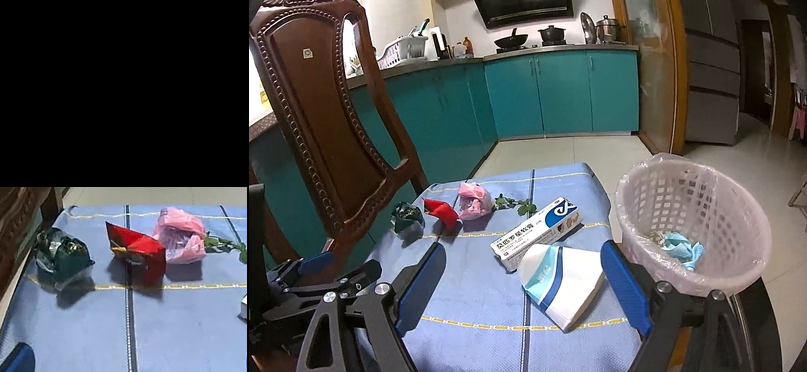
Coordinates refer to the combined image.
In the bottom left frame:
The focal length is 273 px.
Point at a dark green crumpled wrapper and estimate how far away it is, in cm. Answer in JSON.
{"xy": [62, 256], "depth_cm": 27.1}
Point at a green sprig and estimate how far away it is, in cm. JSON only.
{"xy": [232, 247], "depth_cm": 35.9}
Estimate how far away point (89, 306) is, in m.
0.28
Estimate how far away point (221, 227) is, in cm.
40.7
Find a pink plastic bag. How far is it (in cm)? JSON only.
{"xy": [182, 238], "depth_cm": 31.9}
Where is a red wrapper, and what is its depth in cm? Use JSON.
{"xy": [137, 251], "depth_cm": 28.0}
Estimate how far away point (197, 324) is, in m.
0.27
